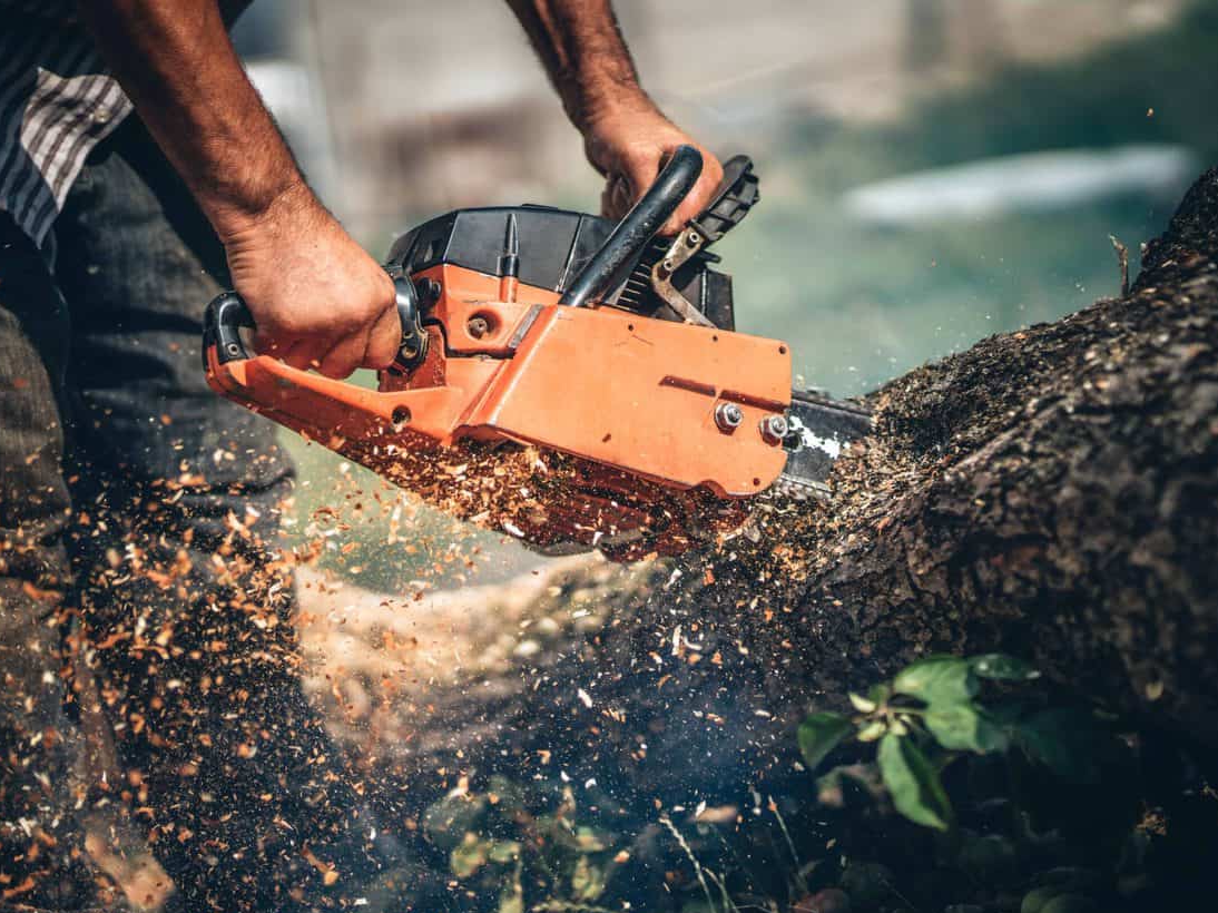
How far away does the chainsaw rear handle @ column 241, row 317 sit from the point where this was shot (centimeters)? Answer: 80.8
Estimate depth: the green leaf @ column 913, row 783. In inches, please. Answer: 23.5
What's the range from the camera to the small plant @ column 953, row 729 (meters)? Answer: 0.607
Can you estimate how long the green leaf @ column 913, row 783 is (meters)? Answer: 0.064
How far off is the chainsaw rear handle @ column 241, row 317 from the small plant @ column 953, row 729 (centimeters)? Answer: 60.5
